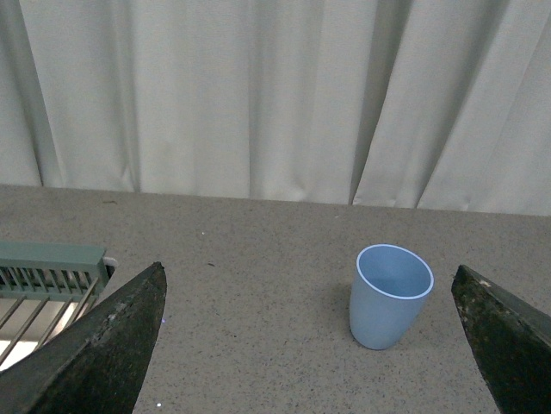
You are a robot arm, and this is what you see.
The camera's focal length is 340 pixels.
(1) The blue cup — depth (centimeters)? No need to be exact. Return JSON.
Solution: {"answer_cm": 40}
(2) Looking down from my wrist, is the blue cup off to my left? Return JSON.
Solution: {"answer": false}
